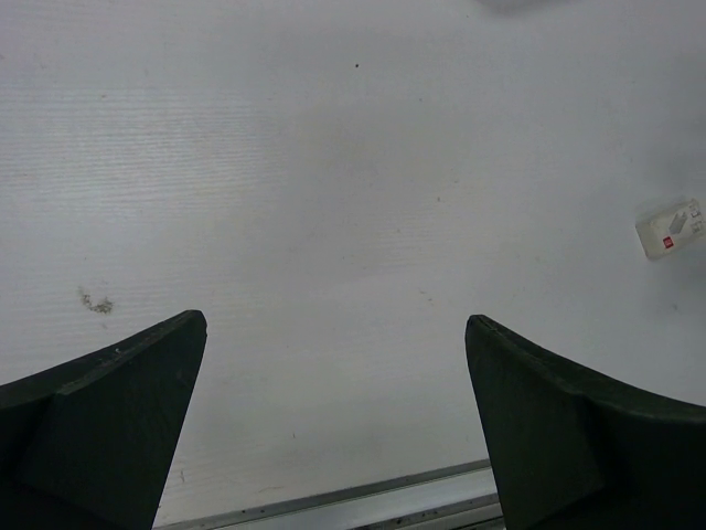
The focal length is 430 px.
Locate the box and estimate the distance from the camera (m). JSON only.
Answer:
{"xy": [672, 228], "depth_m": 0.350}

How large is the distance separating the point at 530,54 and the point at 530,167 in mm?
91

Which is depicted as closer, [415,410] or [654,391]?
[415,410]

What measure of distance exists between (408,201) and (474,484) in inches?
8.47

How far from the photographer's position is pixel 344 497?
0.965 ft

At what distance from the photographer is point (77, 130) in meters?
0.26

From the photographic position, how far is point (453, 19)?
324 millimetres

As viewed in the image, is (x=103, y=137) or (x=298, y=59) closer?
(x=103, y=137)

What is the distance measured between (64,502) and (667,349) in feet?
1.40

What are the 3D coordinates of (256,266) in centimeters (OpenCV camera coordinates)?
(-6.0, -0.3, 28.1)

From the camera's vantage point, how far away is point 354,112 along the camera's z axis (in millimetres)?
302

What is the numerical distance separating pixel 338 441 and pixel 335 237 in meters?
0.14

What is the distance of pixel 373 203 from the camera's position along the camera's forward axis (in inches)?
11.88

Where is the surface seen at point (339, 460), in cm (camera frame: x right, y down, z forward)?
(-0.6, 12.7, 28.8)

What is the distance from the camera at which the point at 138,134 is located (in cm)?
26.8

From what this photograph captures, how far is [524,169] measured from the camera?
13.09 inches

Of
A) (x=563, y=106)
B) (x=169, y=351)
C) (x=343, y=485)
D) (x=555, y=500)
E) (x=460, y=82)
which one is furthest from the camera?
(x=563, y=106)

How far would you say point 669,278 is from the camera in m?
0.36
